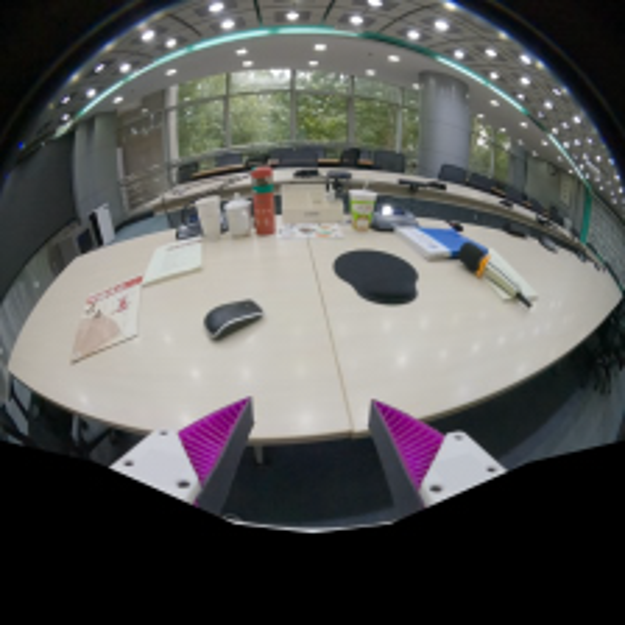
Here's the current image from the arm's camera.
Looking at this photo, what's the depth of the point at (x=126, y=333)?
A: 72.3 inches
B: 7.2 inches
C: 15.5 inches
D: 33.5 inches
C: 15.5 inches
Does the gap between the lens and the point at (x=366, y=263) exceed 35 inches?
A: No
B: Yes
A: No
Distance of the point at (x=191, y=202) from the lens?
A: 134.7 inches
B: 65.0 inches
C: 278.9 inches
B: 65.0 inches
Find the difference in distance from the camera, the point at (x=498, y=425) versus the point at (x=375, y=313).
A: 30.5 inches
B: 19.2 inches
B: 19.2 inches
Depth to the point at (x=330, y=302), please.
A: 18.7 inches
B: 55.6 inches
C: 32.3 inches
A: 18.7 inches
